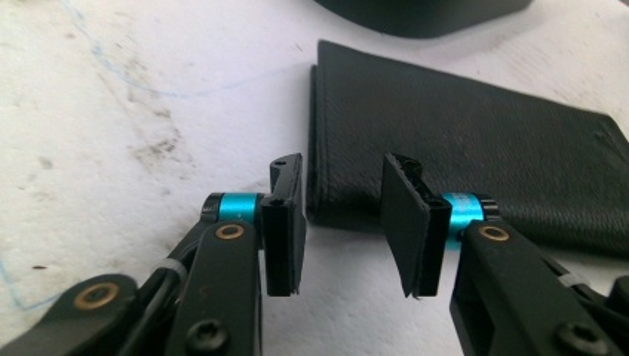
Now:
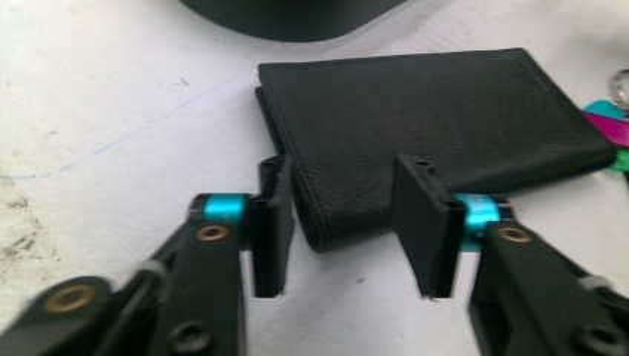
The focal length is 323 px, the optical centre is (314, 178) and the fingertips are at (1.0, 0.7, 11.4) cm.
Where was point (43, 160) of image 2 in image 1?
[183, 84]
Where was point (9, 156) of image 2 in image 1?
[156, 74]
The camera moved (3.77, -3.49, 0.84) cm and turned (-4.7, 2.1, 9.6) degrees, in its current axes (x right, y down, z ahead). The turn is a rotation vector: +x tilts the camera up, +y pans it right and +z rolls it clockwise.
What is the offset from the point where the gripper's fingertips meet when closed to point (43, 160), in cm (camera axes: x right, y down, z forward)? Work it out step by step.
Match in image 1: (183, 84)
Lens distortion: small
With the camera's turn undone = (183, 84) rotated by (4.7, -2.1, -9.6) degrees = (149, 78)
Disparity in x = 149 - 43 = 106 px
Pixels from centre = 149 - 314 = -165 px
Depth = (focal length · move right - pixels from centre · move ahead) / disparity = (323 · 3.77 - (-165) · 0.84) / 106 = (1217.71 - (-138.6)) / 106 = 1356.31 / 106 = 12.8 cm
Right of the camera ≈ -10.9 cm
Down from the camera ≈ -0.7 cm
From the fingertips = (right, down, depth) - fingertips = (-10.9, -0.7, 12.8) - (1.0, 0.7, 11.4) = (-11.9, -1.4, 1.4) cm
Between the fingers? no
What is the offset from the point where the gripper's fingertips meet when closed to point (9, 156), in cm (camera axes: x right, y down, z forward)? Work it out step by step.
Match in image 1: (156, 74)
Lens distortion: small
With the camera's turn undone = (156, 74) rotated by (4.7, -2.1, -9.6) degrees = (118, 72)
Disparity in x = 118 - 9 = 109 px
Pixels from centre = 118 - 314 = -196 px
Depth = (focal length · move right - pixels from centre · move ahead) / disparity = (323 · 3.77 - (-196) · 0.84) / 109 = (1217.71 - (-164.64)) / 109 = 1382.35 / 109 = 12.7 cm
Right of the camera = (x - centre x) · depth / focal length = (9 - 314) · 12.7 / 323 = -12.0 cm
Down from the camera = (y - centre y) · depth / focal length = (156 - 178) · 12.7 / 323 = -0.9 cm
From the fingertips = (right, down, depth) - fingertips = (-12.0, -0.9, 12.7) - (1.0, 0.7, 11.4) = (-13.0, -1.6, 1.3) cm
Between the fingers? no
